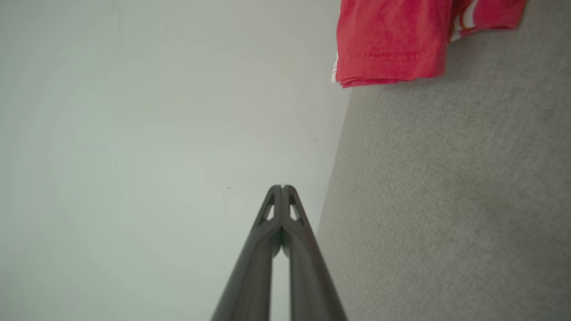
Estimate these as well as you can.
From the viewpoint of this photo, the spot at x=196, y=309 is 84.4 cm away.
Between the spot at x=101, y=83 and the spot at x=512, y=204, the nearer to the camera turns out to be the spot at x=512, y=204.
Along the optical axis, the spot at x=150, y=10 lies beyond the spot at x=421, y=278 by 24.1 cm.
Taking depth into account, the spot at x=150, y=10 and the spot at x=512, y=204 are 57.5 cm apart.
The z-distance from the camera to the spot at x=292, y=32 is 45.1 cm.
